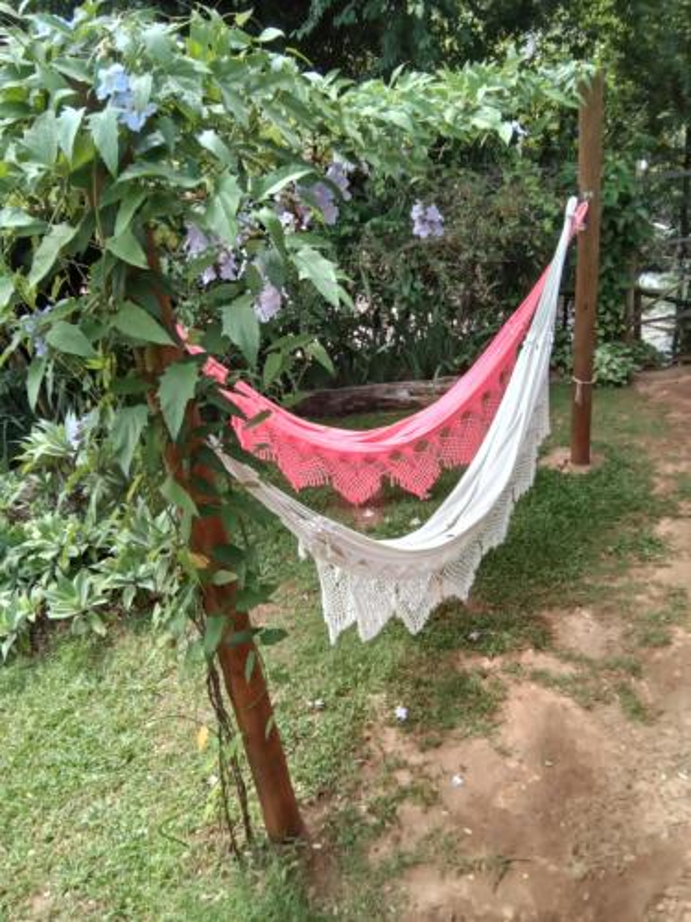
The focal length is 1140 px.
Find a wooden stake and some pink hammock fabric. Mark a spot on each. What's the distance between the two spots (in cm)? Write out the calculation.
Wooden stake: at (236, 655), depth ≈ 301.1 cm
Pink hammock fabric: at (384, 443), depth ≈ 435.5 cm
Gap in the image plane ≈ 72.7 cm
Depth gap = 435.5 − 301.1 = 134.4 cm
Straight-line distance = √(gap in the image plane² + depth gap²) = √(72.7² + 134.4²) = 152.8 cm
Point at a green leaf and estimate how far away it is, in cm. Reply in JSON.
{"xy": [177, 393], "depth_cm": 241.3}
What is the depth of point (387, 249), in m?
6.28
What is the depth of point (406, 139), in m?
3.40
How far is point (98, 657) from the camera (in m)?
4.24
